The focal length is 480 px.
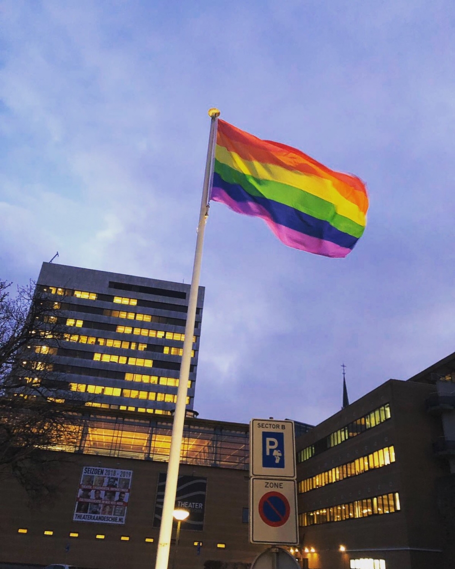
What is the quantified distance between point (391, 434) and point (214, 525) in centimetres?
2601

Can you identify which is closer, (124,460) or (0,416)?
(0,416)

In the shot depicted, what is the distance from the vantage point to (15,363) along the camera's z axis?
26.2 metres

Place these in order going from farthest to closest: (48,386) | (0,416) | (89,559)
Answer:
1. (89,559)
2. (48,386)
3. (0,416)

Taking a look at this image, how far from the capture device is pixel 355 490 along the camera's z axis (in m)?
52.4

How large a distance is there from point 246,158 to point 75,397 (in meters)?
27.6

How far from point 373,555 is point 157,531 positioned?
26086mm

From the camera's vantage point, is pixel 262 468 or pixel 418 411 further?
pixel 418 411

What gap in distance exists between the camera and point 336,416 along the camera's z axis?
60594 mm

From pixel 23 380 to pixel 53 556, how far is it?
37968mm

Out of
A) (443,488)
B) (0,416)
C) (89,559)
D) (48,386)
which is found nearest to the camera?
(0,416)

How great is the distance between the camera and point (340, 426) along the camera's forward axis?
193ft

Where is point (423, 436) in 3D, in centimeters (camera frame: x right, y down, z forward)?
(1936, 1496, 4734)

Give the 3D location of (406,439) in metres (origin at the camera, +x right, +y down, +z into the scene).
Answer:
(17.31, 15.01, 46.53)

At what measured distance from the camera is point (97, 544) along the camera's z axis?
5631 centimetres

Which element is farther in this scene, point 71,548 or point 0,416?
point 71,548

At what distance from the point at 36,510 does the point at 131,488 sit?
11060 millimetres

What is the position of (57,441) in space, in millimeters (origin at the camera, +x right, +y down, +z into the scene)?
(-10719, 9889, 30203)

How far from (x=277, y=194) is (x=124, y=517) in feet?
184

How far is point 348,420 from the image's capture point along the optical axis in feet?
187

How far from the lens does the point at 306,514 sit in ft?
216

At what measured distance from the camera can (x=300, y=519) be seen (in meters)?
66.9

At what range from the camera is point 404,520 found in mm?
43094
